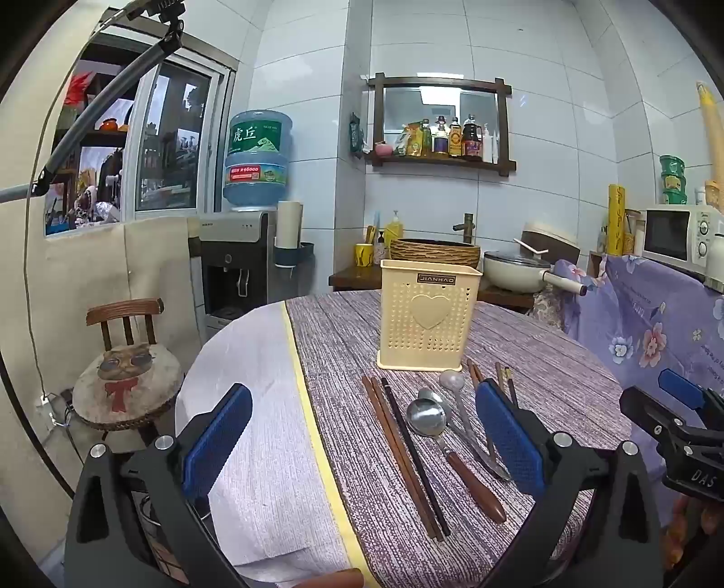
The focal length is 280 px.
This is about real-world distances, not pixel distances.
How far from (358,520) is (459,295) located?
29.9cm

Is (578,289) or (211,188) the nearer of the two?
(578,289)

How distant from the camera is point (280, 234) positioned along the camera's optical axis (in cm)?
91.0

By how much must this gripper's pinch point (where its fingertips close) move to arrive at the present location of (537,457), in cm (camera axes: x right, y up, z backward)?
(4.9, -0.8, 7.3)

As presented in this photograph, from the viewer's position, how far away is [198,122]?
846mm

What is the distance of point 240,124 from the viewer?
798 mm

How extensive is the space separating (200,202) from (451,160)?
1145 millimetres

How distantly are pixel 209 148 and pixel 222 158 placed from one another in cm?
8.2

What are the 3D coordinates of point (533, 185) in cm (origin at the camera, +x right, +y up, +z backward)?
(87.4, 60.5, -113.1)

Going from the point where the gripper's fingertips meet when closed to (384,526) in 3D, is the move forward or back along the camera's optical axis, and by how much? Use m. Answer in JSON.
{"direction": "forward", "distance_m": 0.032}

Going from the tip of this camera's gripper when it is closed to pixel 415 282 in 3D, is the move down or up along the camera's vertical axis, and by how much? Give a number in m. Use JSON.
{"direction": "up", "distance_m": 0.063}

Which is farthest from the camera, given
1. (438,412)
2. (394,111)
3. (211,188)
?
(394,111)

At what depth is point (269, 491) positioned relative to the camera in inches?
7.31

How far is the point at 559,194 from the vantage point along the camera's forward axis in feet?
3.599

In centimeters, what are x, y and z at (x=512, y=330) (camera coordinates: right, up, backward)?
(34.3, -6.2, -56.8)

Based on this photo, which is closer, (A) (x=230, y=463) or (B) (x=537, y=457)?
(B) (x=537, y=457)

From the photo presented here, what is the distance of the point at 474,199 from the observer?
1.246 metres

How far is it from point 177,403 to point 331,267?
887mm

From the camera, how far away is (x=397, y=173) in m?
1.317

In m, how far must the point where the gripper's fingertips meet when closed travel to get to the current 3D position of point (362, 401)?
0.214

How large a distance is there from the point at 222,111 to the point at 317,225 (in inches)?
28.34

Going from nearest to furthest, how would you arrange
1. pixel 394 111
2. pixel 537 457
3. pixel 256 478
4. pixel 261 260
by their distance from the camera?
pixel 537 457 → pixel 256 478 → pixel 261 260 → pixel 394 111

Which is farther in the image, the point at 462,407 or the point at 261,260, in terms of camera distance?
the point at 261,260

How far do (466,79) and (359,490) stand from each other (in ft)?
5.468

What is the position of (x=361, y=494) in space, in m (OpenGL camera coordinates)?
(-0.001, -0.160, -0.194)

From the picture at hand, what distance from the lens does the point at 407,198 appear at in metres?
1.339

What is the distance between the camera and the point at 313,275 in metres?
1.158
